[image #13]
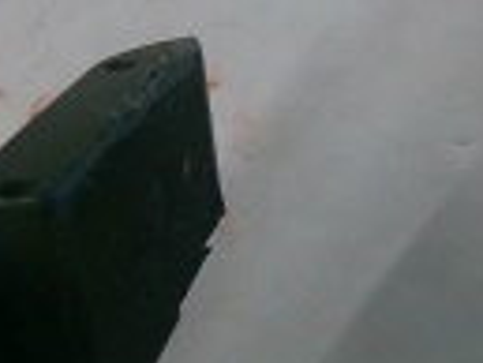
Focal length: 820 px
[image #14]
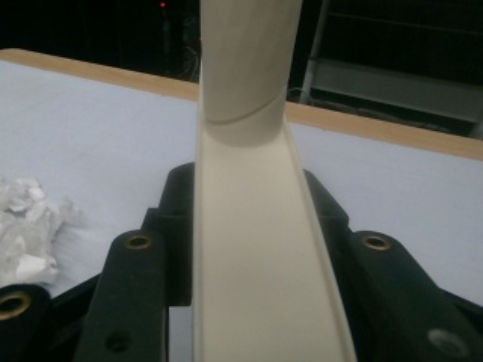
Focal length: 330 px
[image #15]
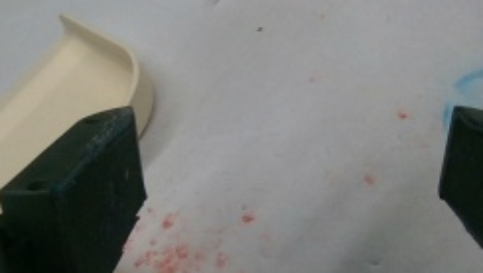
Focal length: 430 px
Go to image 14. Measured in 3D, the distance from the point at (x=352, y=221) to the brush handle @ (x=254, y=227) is 19.6 centimetres.
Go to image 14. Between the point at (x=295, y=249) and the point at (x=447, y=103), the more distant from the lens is the point at (x=447, y=103).
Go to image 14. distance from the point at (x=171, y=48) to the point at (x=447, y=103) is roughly 129.9 centimetres
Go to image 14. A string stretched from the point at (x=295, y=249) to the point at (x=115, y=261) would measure 3.8 centimetres.
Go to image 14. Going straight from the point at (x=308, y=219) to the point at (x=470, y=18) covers 156.2 centimetres.
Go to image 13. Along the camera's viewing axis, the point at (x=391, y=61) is 13.3 centimetres out.
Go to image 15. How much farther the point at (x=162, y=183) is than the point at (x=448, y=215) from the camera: 4.6 centimetres.
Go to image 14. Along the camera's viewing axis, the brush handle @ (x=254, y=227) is 7.8 centimetres out.
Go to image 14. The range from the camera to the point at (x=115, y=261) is 6.4 centimetres.
